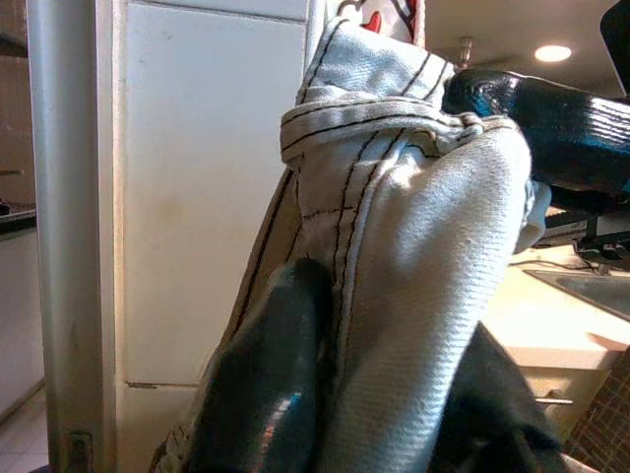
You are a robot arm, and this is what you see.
does pixel (158, 373) sit further than 0.4 metres away from the lens
(a) No
(b) Yes

(a)

What is the distance between the camera and pixel (129, 300)?
(a) 0.15 metres
(b) 0.04 metres
(c) 0.32 metres
(d) 0.08 metres

(c)

Pixel (142, 93) or pixel (335, 102), which one's closer?
(a) pixel (142, 93)
(b) pixel (335, 102)

(b)

Does pixel (579, 107) lie beyond 0.073 metres of the camera?
(a) Yes
(b) No

(a)

